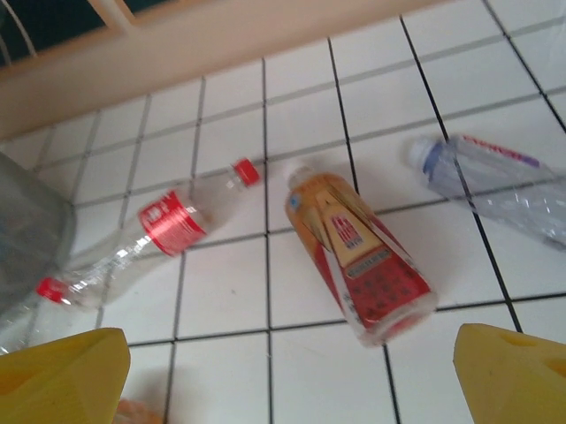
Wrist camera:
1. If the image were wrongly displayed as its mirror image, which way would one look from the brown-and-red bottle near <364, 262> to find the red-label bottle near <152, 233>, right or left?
right
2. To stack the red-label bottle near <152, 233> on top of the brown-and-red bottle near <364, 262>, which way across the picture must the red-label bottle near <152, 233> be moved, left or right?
right
